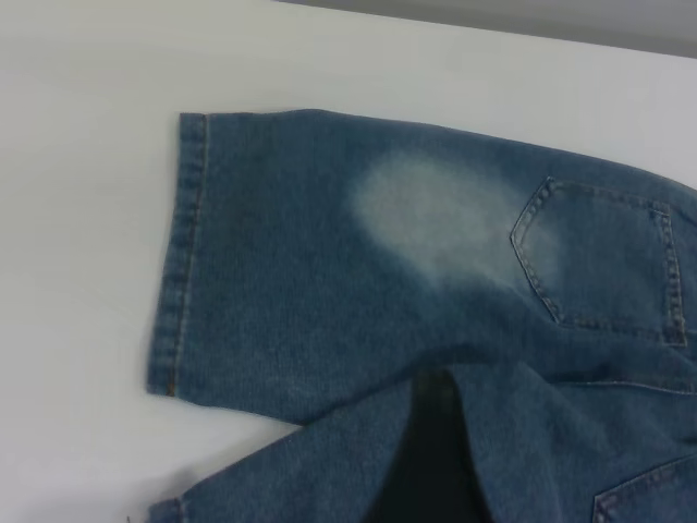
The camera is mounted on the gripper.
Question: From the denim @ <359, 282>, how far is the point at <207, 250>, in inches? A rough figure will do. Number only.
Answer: 4

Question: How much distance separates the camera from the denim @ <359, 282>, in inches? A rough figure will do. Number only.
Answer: 17

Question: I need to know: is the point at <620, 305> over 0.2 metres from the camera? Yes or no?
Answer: Yes

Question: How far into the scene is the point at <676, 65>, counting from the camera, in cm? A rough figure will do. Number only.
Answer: 62

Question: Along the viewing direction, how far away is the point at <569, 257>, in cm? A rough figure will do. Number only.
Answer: 49

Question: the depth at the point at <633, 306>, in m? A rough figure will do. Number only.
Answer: 0.48

